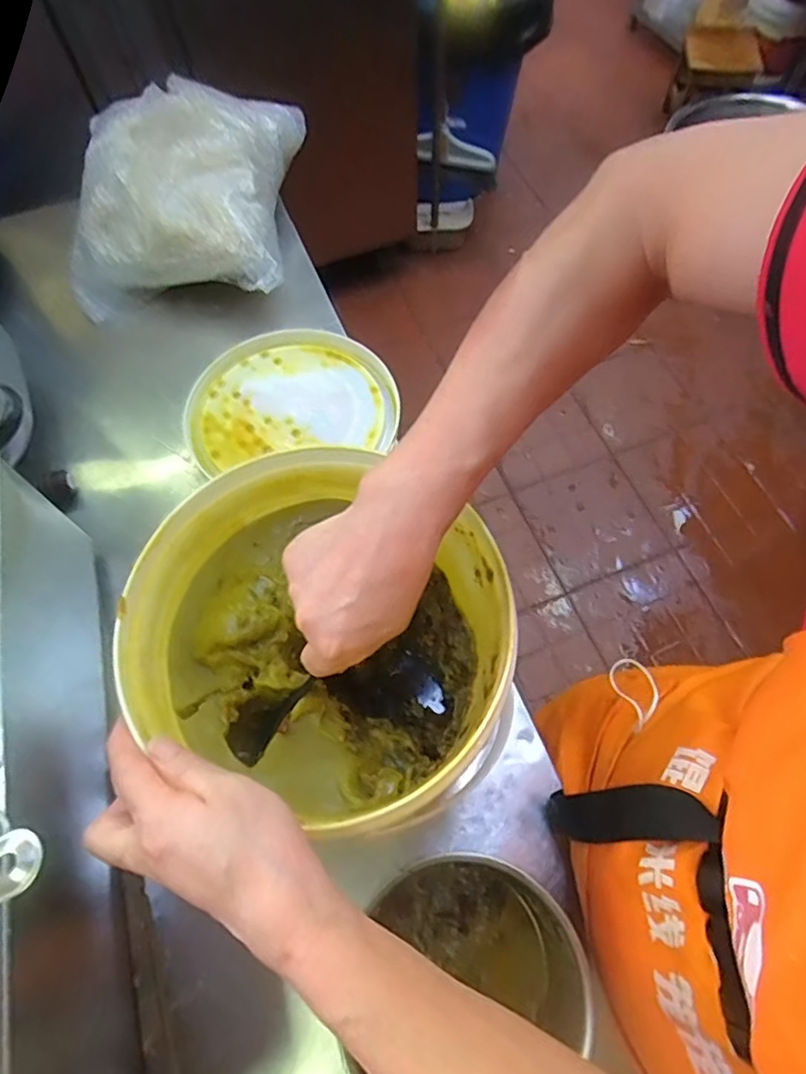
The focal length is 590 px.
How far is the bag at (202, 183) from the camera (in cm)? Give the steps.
Edges: (176, 74), (176, 288)
Physical size ~ 27.8 cm
Apparent size = 288 - 74 = 214 px
Distance from the camera = focal length * physical size / apparent size = 590 * 27.8 / 214 = 76.6 cm
